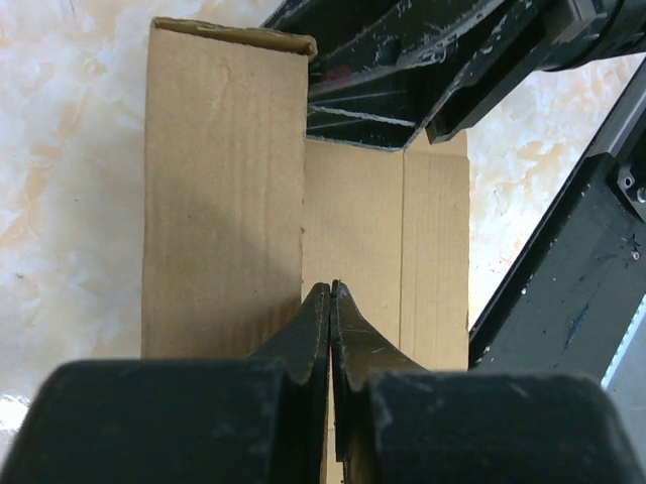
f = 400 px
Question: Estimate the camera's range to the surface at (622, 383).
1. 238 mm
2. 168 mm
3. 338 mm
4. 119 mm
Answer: 3

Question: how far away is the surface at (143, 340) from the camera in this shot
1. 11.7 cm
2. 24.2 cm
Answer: 1

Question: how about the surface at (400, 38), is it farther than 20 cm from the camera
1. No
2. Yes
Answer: 1

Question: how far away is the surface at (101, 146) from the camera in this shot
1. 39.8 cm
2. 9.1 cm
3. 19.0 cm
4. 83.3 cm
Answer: 3

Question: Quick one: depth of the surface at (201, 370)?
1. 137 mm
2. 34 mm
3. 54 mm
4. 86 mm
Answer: 2

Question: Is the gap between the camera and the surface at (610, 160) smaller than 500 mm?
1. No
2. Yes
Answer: 2

